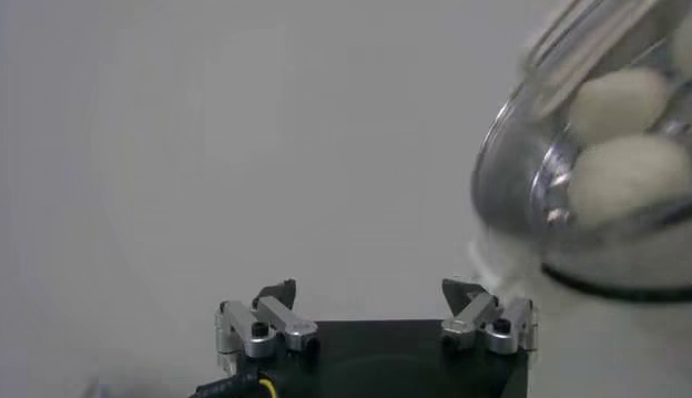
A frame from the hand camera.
Q: Would you say point (200, 281) lies more than 0.4 m from where the camera is?
Options: Yes | No
A: Yes
Q: What's the depth to point (29, 345)?
Options: 1.128 m | 0.735 m
A: 0.735 m
Q: distance camera point (95, 344)
Options: 0.729 m | 1.718 m | 1.119 m | 0.475 m
A: 0.729 m
Q: Tell me which of point (113, 169) and point (518, 42) sits nearer to the lens.
Options: point (518, 42) | point (113, 169)
A: point (518, 42)
